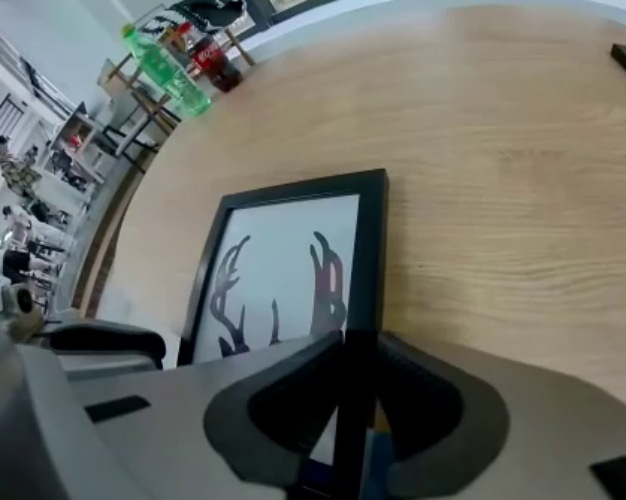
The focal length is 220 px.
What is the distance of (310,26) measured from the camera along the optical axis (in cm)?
67.2

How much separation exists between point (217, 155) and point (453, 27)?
365mm

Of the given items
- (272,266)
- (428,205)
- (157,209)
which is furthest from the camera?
(157,209)

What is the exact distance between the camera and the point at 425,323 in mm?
104

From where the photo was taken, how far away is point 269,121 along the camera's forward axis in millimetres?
254

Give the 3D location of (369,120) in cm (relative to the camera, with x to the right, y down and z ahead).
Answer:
(4.7, -11.4, 17.3)

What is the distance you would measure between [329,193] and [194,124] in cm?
44.4

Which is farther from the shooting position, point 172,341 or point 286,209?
point 172,341

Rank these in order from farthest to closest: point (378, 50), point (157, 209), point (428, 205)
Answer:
point (157, 209)
point (378, 50)
point (428, 205)

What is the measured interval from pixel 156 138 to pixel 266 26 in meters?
1.945

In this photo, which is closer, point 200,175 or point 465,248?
point 465,248

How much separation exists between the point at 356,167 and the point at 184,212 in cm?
22.5

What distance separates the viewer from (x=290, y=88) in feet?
0.886

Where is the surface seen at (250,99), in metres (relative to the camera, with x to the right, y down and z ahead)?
(-0.113, -0.243, 0.324)

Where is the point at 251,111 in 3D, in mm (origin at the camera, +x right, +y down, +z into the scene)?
(-98, -201, 297)

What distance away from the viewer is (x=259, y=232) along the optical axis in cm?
16.3

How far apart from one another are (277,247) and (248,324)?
0.055 m

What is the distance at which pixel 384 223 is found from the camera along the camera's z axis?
0.128 m

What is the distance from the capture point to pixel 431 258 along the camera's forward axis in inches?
4.42

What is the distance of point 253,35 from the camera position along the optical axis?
1057 millimetres

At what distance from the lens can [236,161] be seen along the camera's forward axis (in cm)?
25.2

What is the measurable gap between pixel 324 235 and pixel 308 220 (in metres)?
0.016
